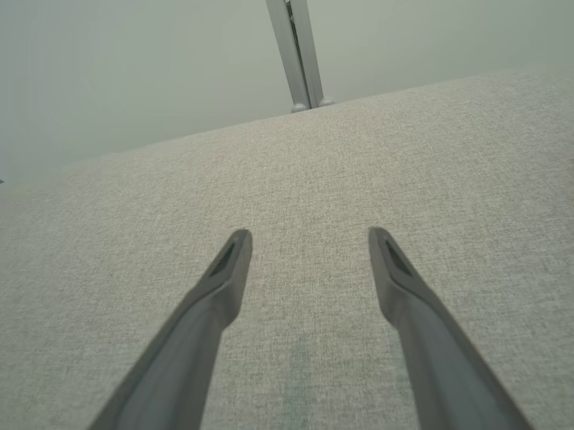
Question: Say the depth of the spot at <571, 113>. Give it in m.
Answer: Roughly 0.219 meters.

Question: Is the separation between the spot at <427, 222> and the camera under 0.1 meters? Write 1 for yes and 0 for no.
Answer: 0

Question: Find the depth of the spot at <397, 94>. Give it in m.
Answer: Roughly 0.331 meters.

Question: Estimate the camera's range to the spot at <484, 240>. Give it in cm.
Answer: Roughly 15.6 centimeters.

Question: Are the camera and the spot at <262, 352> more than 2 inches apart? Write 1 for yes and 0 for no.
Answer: 1

